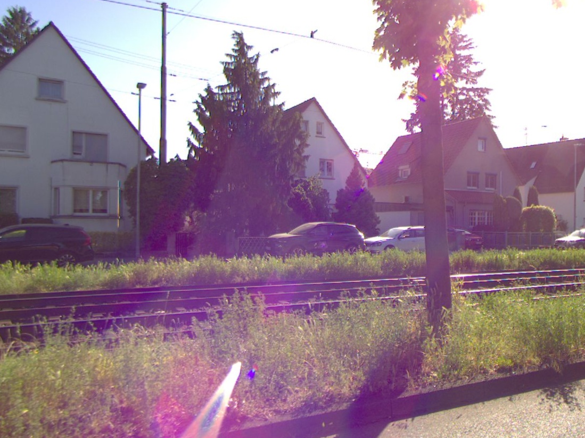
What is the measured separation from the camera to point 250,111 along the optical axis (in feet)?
90.4

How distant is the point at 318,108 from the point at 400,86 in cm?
2822

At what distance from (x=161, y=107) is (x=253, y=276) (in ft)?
44.4

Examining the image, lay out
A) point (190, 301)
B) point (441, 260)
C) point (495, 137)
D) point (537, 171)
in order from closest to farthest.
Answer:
1. point (441, 260)
2. point (190, 301)
3. point (495, 137)
4. point (537, 171)

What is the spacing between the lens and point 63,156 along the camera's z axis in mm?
26456

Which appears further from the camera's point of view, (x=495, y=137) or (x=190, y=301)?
(x=495, y=137)

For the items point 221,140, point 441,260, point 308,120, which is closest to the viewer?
point 441,260

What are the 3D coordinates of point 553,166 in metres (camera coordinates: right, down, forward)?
(25.15, -4.92, 48.41)

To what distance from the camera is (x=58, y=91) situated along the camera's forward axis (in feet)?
91.2

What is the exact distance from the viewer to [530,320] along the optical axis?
5.82 m

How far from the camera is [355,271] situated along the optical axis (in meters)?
14.6

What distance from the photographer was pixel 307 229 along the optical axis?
22.3m

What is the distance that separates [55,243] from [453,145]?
29684 mm

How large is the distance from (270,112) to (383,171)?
2204 cm

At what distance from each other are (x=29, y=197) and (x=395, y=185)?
27186mm

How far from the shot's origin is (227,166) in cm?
2660

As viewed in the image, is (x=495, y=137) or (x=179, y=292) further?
(x=495, y=137)

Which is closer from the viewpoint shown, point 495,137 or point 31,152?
point 31,152

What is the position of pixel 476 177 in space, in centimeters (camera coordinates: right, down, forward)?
(1448, -318, 4006)

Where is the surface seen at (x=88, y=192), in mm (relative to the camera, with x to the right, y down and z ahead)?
(-10094, -1294, 27132)

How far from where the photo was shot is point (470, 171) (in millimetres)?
39733

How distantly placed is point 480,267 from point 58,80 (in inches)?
895

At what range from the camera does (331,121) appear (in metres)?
34.2
